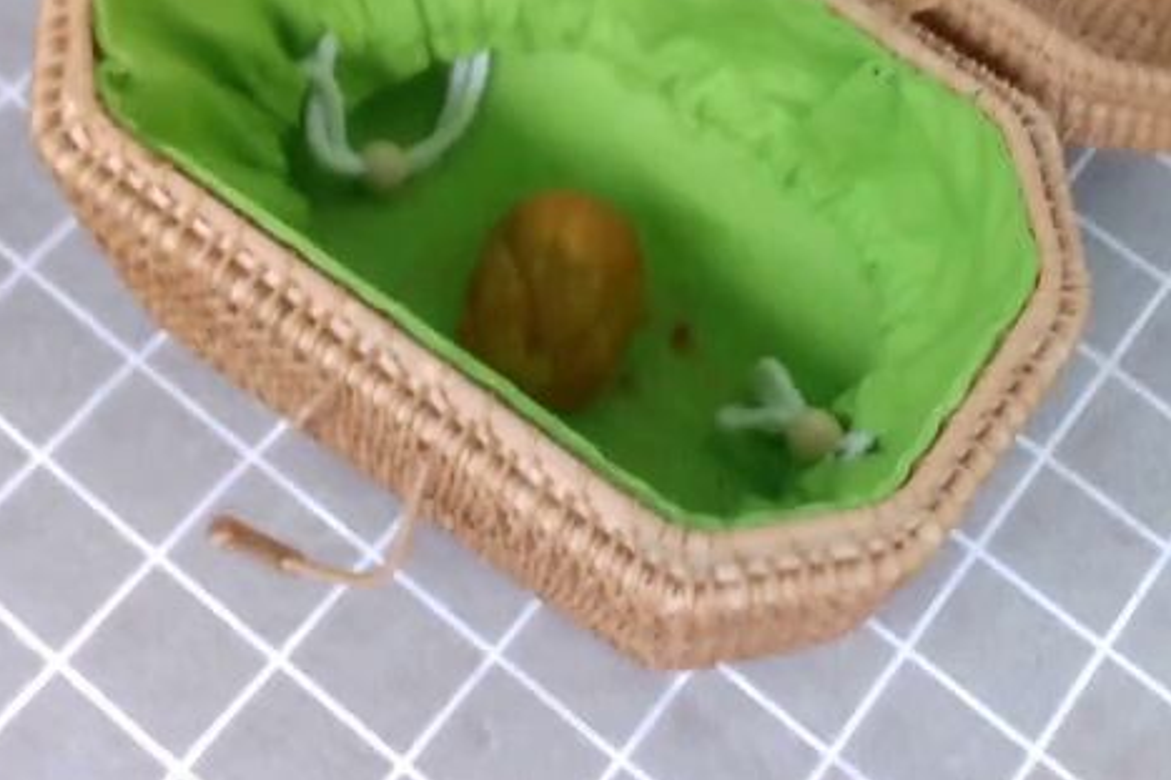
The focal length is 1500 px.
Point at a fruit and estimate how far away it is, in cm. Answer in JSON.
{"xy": [555, 297], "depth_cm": 46.6}
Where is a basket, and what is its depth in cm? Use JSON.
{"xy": [299, 342], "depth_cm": 39.6}
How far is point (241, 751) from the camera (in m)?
0.445
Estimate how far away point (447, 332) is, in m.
0.495
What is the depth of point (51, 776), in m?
0.430
